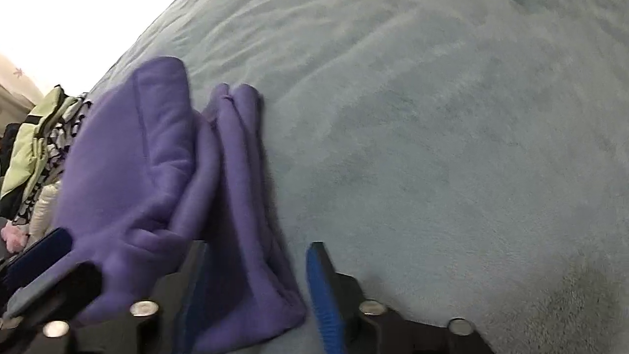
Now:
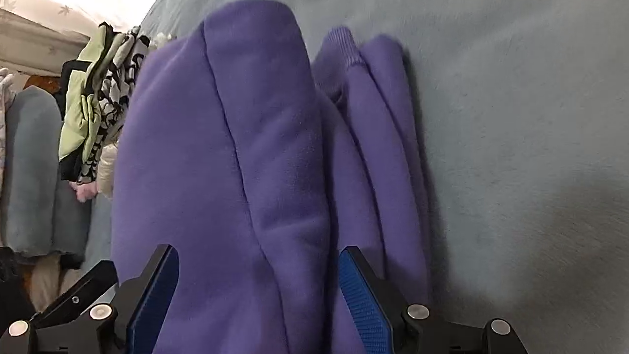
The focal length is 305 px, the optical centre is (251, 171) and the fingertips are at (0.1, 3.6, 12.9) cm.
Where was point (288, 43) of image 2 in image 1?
[178, 78]
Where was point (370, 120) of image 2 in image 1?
[227, 125]
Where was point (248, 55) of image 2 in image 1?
[157, 84]
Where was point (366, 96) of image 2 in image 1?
[227, 114]
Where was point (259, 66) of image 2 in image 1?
[161, 89]
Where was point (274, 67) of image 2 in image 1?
[169, 90]
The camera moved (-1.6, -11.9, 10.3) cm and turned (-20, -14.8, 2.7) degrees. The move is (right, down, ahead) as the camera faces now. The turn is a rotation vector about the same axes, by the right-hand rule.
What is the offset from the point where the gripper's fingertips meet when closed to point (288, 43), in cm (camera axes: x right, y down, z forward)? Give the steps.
Match in image 1: (178, 78)
Lens distortion: small
Without the rotation = (178, 78) rotated by (20, 14.8, -2.7) degrees = (245, -50)
Shift in y = -50 - 43 = -93 px
Pixels from centre = -50 - 171 = -221 px
Depth = (focal length × move down - pixels from centre × move ahead) / shift = (305 × (-11.9) - (-221) × 10.3) / (-93) = (-3629.5 - (-2276.3)) / (-93) = -1353.2 / (-93) = 14.6 cm
Right of the camera ≈ 1.9 cm
Down from the camera ≈ -6.5 cm
Offset = (right, down, depth) - fingertips = (1.9, -6.5, 14.6) - (0.1, 3.6, 12.9) = (1.8, -10.1, 1.7) cm
Between the fingers? no
